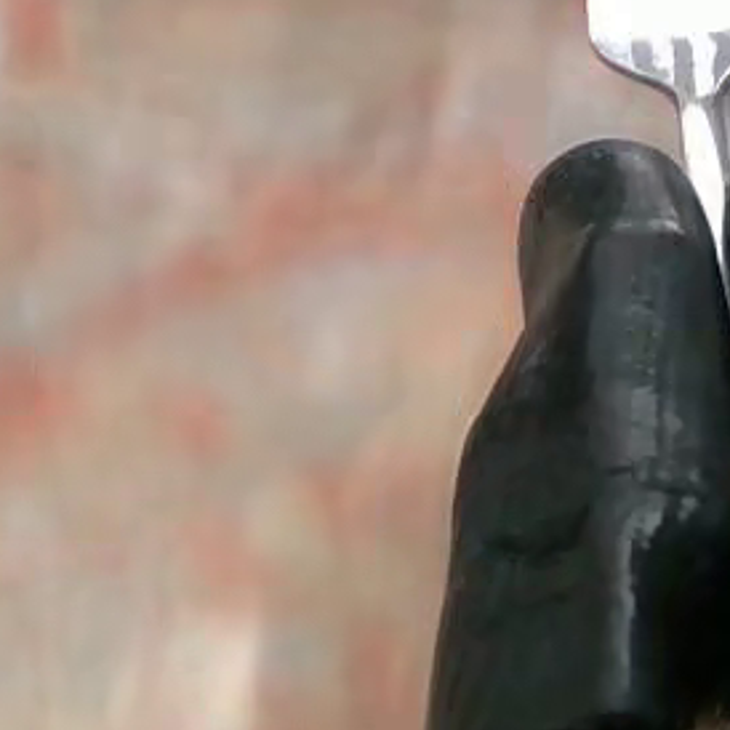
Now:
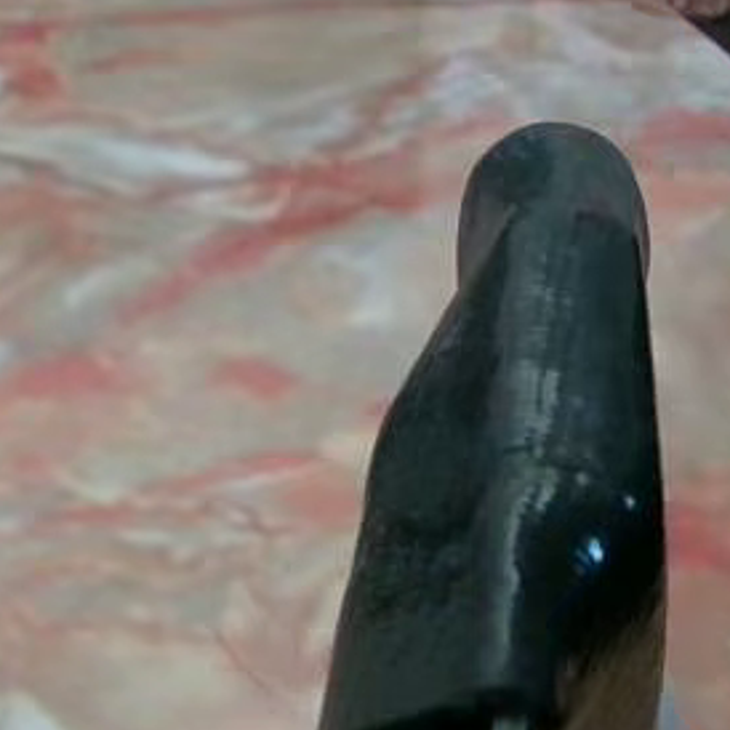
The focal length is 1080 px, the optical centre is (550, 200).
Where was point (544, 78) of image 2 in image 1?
[555, 102]
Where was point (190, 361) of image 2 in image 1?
[133, 386]
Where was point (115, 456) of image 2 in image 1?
[37, 488]
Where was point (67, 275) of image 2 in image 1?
[28, 267]
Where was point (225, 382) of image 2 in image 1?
[164, 417]
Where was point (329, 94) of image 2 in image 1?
[331, 94]
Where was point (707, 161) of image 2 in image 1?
hidden
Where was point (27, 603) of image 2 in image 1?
out of view
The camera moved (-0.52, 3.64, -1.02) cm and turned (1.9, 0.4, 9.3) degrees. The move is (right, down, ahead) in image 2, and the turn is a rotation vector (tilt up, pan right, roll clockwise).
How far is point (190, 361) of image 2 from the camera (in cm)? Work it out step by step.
In image 1: (133, 386)
Lens distortion: small
With the camera's turn undone = (133, 386) rotated by (-1.9, -0.4, -9.3) degrees = (160, 490)
Disparity in y = 490 - 361 = 129 px
Pixels from centre = 490 - 200 = 290 px
Depth = (focal length × move down - pixels from centre × move ahead) / disparity = (1080 × 3.64 - 290 × (-1.02)) / 129 = (3931.2 - (-295.8)) / 129 = 4227 / 129 = 32.8 cm
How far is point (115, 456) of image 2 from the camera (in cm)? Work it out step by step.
In image 1: (37, 488)
Lens distortion: small
With the camera's turn undone = (37, 488) rotated by (-1.9, -0.4, -9.3) degrees = (79, 609)
Disparity in y = 609 - 456 = 153 px
Pixels from centre = 609 - 200 = 409 px
Depth = (focal length × move down - pixels from centre × move ahead) / disparity = (1080 × 3.64 - 409 × (-1.02)) / 153 = (3931.2 - (-417.18)) / 153 = 4348.38 / 153 = 28.4 cm
